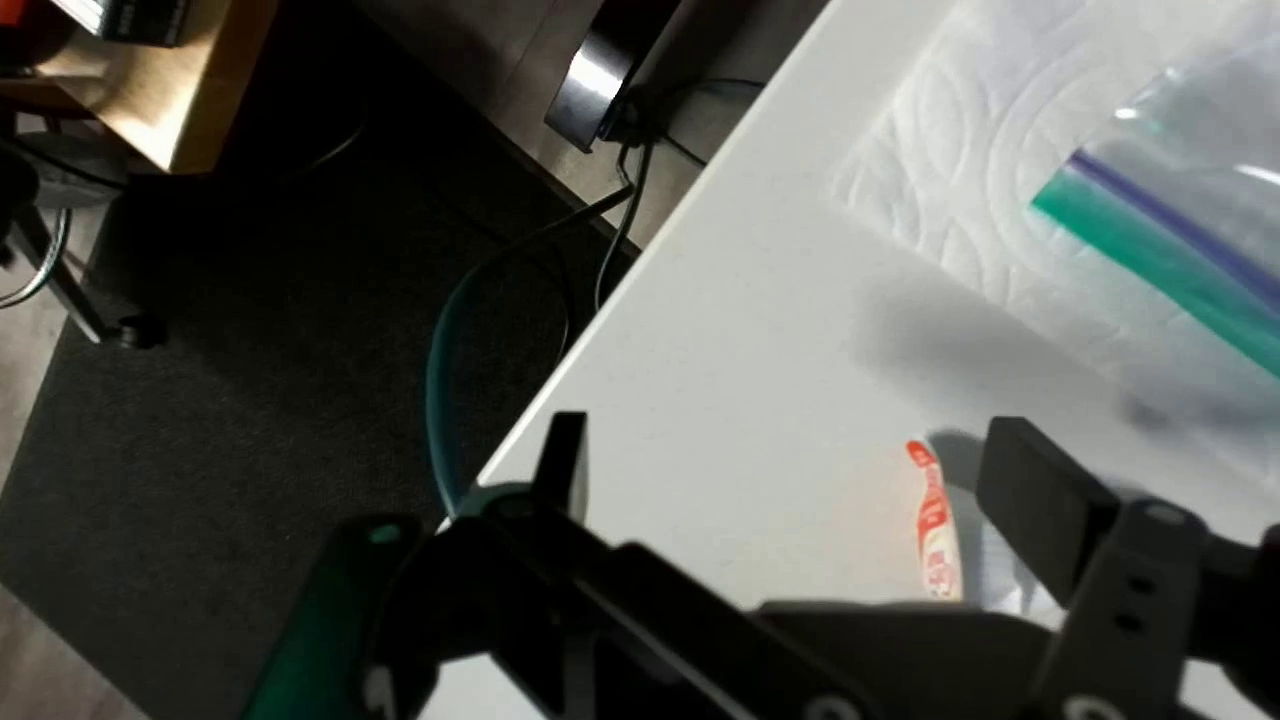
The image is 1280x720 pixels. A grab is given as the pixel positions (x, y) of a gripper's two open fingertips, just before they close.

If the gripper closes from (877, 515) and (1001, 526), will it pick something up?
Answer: Yes

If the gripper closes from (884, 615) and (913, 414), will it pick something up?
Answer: No

